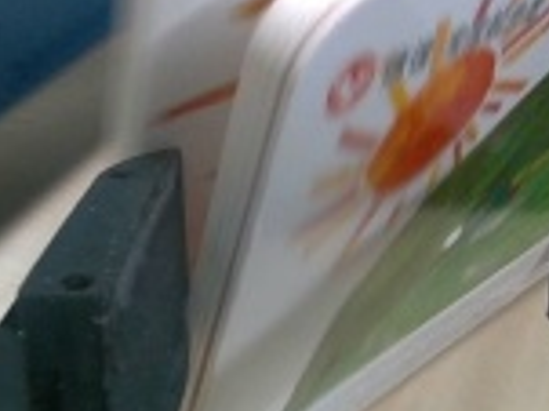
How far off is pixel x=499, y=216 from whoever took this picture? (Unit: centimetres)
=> 17.0 centimetres.
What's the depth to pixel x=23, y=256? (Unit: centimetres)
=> 18.6 centimetres.
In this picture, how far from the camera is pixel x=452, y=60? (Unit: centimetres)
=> 9.4 centimetres.
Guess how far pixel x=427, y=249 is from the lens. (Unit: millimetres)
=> 151 millimetres.
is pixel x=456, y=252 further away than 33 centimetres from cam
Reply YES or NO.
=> NO.
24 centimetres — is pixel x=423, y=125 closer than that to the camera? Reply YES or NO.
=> YES.
